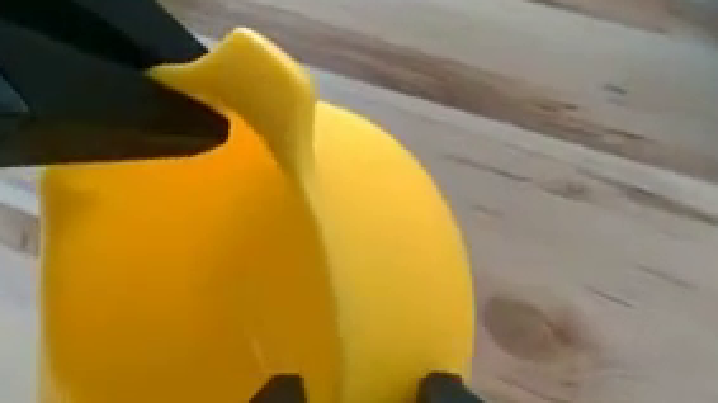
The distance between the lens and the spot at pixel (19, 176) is 32.1 cm.
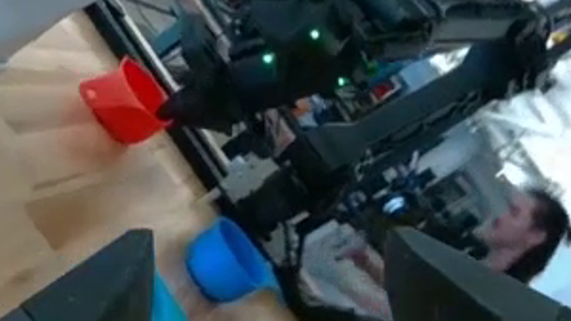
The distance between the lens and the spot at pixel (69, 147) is 49.9 cm.
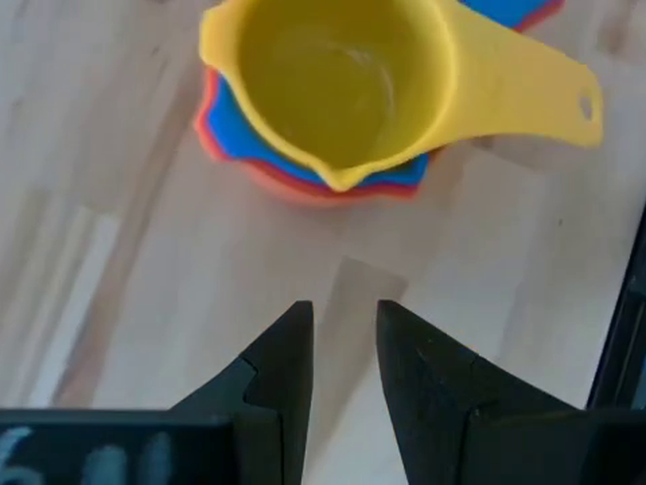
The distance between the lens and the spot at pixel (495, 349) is 20.2 cm.
